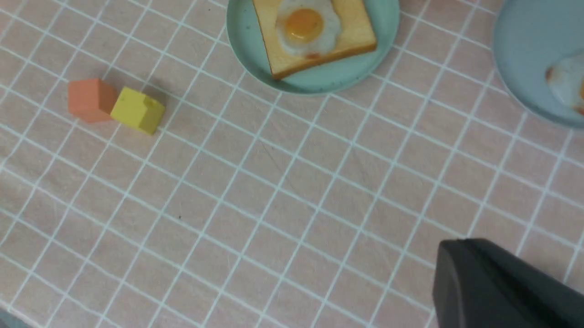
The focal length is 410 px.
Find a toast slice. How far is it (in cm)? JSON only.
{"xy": [356, 40], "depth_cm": 43.8}
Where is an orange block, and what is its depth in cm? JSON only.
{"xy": [92, 94], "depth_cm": 44.1}
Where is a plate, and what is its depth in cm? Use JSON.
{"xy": [329, 78], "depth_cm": 45.6}
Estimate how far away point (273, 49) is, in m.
0.452
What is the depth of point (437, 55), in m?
0.453
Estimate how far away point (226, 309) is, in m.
0.417
